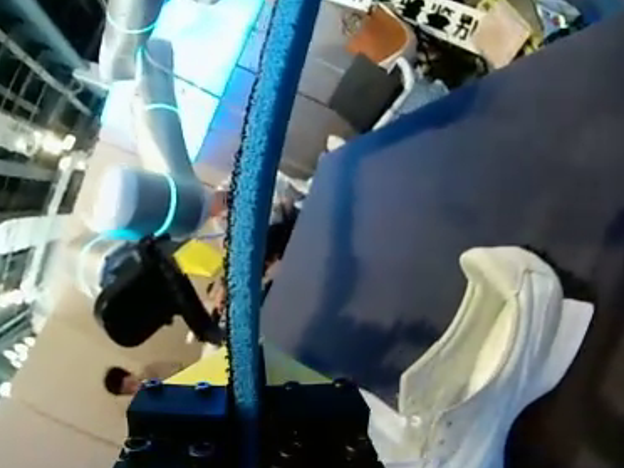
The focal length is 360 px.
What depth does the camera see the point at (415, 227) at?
roughly 51.4 cm
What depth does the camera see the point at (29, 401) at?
roughly 160.6 cm
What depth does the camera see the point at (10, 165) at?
roughly 417.9 cm
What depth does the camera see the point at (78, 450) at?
roughly 157.0 cm
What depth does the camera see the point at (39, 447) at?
roughly 140.1 cm
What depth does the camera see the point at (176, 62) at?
roughly 169.4 cm
